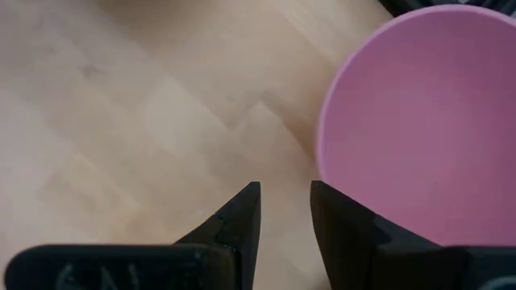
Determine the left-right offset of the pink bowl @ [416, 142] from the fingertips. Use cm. Right 11.6 cm
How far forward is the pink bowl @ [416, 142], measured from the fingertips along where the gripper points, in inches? Approximately 4.0 in
